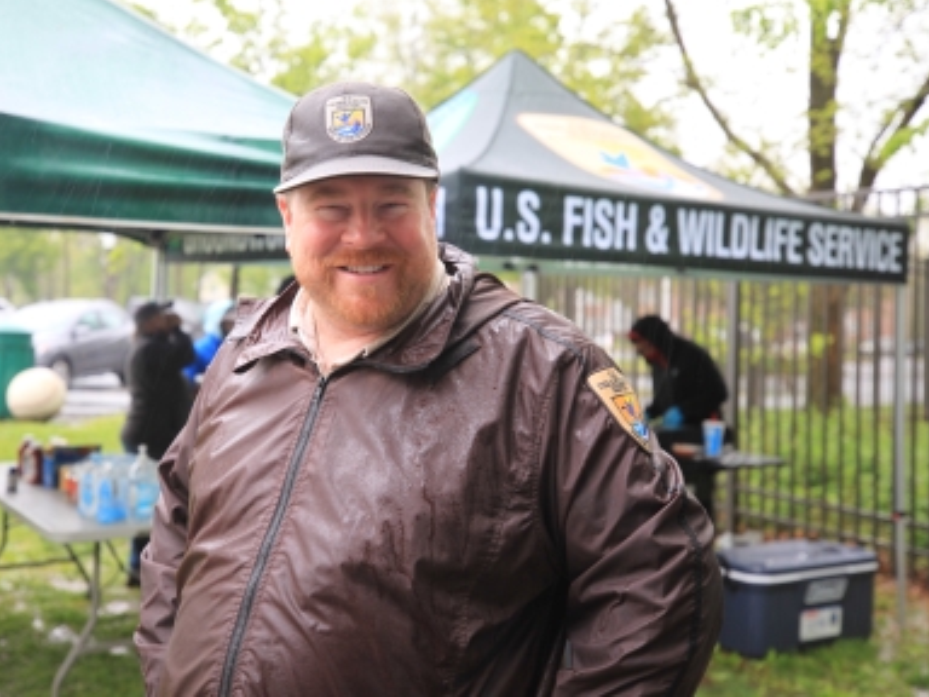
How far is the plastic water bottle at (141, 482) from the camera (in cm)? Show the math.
Edge pixels: (143, 444), (144, 521)
Physical size ~ 35.1 cm
Size in pixels = sqrt((144 - 143)**2 + (521 - 444)**2) = 77 px
Focal length ~ 1020 px
Depth = focal length * physical size / size in pixels = 1020 * 35.1 / 77 = 465.0 cm
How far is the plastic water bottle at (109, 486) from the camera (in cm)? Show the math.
Edge pixels: (108, 457), (110, 524)
Physical size ~ 30.1 cm
Size in pixels = sqrt((110 - 108)**2 + (524 - 457)**2) = 67 px
Depth = focal length * physical size / size in pixels = 1020 * 30.1 / 67 = 458.2 cm
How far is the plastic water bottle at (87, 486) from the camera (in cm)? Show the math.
Edge pixels: (89, 455), (85, 517)
Physical size ~ 28.2 cm
Size in pixels = sqrt((89 - 85)**2 + (517 - 455)**2) = 62 px
Depth = focal length * physical size / size in pixels = 1020 * 28.2 / 62 = 463.9 cm
